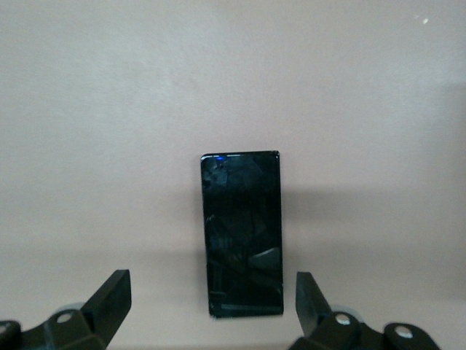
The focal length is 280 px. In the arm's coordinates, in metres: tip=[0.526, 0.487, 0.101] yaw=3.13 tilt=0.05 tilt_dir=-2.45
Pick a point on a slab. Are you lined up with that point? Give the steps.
Slab: pixel (242, 233)
Spot straight below the gripper: (218, 235)
Error right in the picture ≈ 0.021 m
Error up in the picture ≈ 0.001 m
Picture right, in the arm's axes = (cos(yaw), sin(yaw)) = (cos(3.13), sin(3.13)) = (-1.000, 0.012)
Picture up, in the arm's axes = (-sin(yaw), cos(yaw)) = (-0.012, -1.000)
Move = error right × picture right + error up × picture up = 0.021 × (-1.000, 0.012) + 0.001 × (-0.012, -1.000) = (-0.021, -0.001) m
Goal = tip + move = (0.526, 0.487) + (-0.021, -0.001) = (0.505, 0.486) m
Length of the move = √((-0.021)² + (-0.001)²) = 0.021 m
Lined up (within 0.02 m)? 0.021 ≥ 0.02, so no
